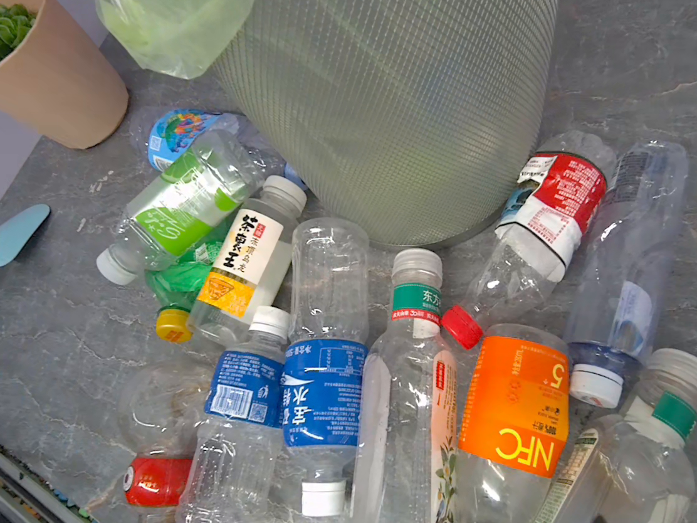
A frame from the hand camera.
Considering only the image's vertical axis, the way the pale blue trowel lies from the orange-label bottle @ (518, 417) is up.
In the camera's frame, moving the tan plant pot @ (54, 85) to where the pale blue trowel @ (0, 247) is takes 9.0 centimeters left, 16.1 centimeters down and 3.1 centimeters forward.
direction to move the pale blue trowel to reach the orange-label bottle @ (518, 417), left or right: right
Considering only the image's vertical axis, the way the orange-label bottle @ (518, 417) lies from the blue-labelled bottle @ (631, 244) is down.
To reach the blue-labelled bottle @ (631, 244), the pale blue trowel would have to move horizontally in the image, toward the right.
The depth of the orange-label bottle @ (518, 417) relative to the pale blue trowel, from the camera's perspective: closer.
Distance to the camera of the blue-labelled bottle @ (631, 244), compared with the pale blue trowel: closer.
